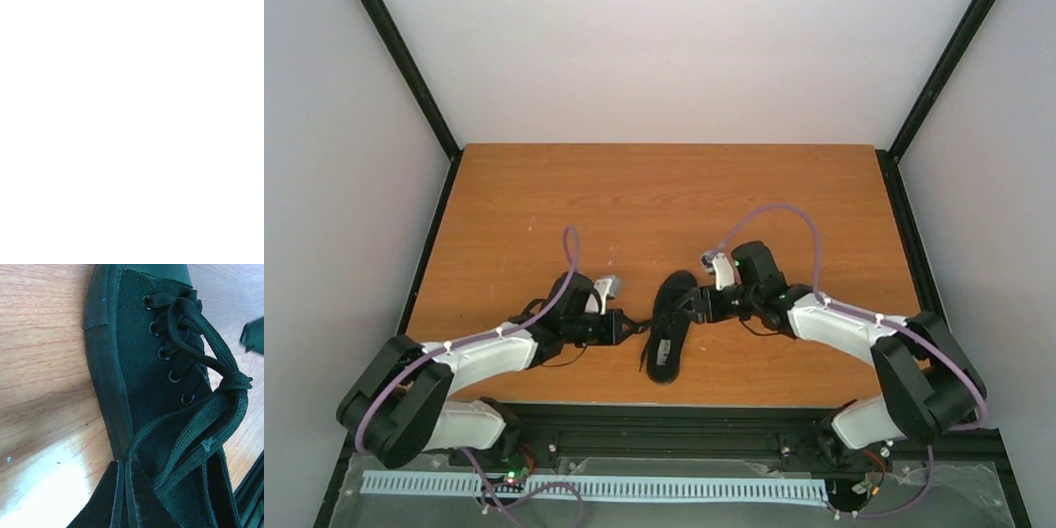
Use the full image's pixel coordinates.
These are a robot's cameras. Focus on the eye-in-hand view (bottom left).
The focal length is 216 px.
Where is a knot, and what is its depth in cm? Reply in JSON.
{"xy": [235, 386], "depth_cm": 10.4}
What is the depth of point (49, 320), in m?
0.131
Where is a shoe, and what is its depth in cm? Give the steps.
Position in the image: (136, 363)
Edges: (95, 393), (247, 405)
Size in pixels = sqrt((247 - 95)^2 + (405 - 393)^2) = 152 px
Physical size: about 9.0 cm
Depth = focal length * physical size / size in pixels = 216 * 9.0 / 152 = 12.8 cm
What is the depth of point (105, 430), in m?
0.151
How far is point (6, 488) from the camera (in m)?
0.108
